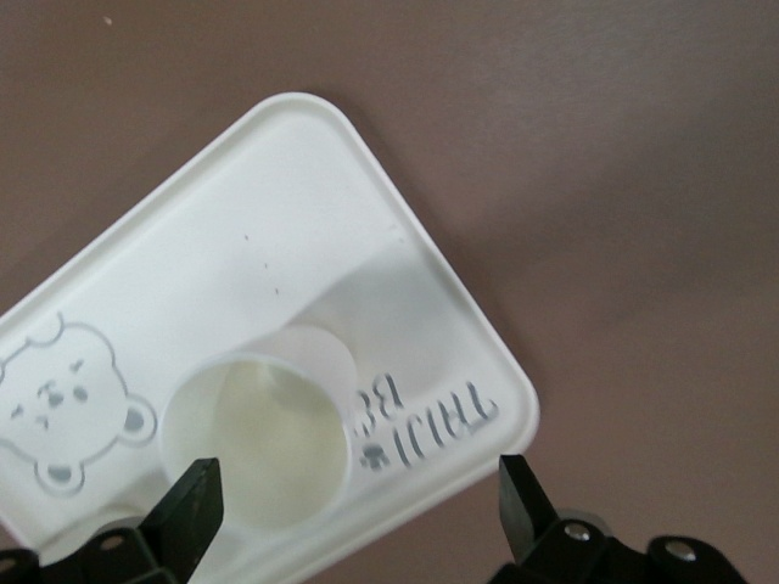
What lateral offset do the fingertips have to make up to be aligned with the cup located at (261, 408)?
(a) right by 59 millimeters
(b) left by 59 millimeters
b
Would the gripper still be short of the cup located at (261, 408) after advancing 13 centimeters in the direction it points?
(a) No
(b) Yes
a
